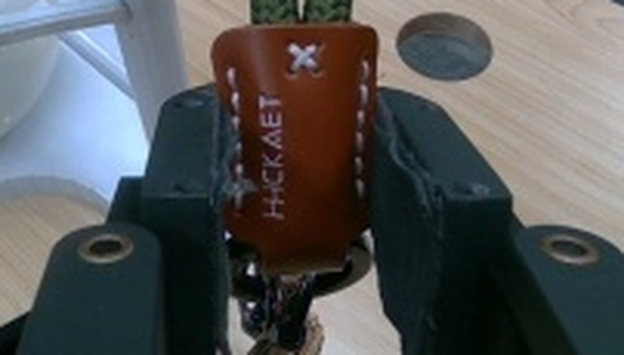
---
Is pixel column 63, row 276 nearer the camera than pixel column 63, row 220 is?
yes

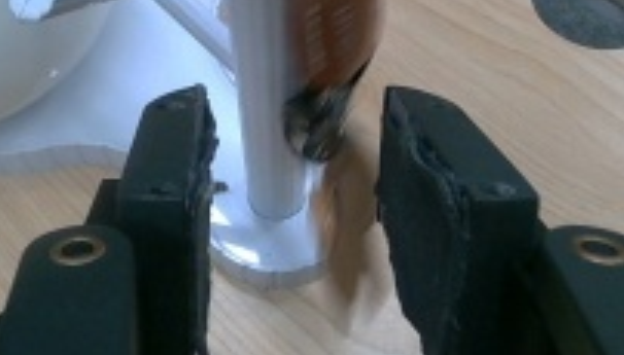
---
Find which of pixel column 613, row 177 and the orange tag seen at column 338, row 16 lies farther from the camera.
I think pixel column 613, row 177.

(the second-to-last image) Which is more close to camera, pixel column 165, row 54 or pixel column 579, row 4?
That's pixel column 165, row 54.

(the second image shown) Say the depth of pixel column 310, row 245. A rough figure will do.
Approximately 22 centimetres.

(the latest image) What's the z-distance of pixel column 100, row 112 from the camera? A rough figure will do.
Pixel column 100, row 112 sits about 24 centimetres away.

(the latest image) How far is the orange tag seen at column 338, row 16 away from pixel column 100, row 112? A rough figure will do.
That's roughly 14 centimetres.

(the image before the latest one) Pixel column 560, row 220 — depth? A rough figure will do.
I'd estimate 30 centimetres.

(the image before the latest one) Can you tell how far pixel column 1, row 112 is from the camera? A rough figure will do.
Depth: 26 centimetres.

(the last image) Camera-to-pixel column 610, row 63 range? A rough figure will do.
I'd say 27 centimetres.

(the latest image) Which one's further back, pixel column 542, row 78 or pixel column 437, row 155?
The farther one is pixel column 542, row 78.

